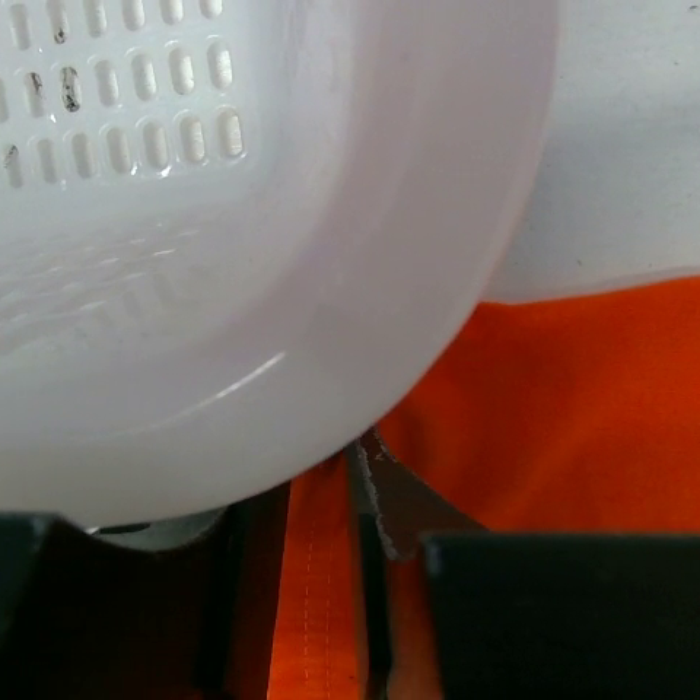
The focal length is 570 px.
The approach-axis offset between the TCP and the orange cloth near [645, 409] is 0.008 m.
Laterally, the orange cloth near [645, 409] lies away from the gripper tips by 0.090 m to the right.
